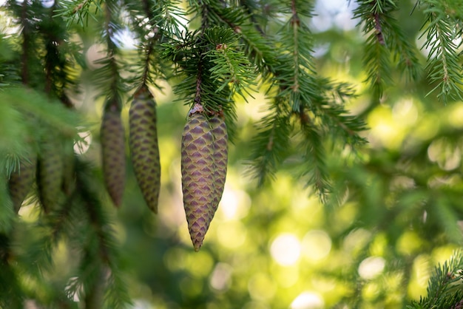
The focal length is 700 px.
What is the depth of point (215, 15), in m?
0.689
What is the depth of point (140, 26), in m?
0.757
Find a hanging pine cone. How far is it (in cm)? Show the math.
Position in the image: (197, 176)
Endpoints: (196, 112), (197, 250)
Span in the image = √((197 - 196)² + (250 - 112)²) = 138 px
Actual span ≈ 12.0 cm
Distance from the camera = focal length · actual span / span in the image = 700 · 12.0 / 138 = 60.9 cm
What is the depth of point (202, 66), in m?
0.651
